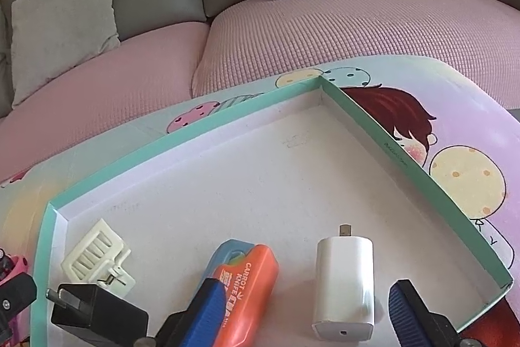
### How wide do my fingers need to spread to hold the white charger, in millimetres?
25 millimetres

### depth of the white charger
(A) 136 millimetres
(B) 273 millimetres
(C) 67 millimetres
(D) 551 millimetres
(A)

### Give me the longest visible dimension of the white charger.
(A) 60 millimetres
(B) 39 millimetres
(A)

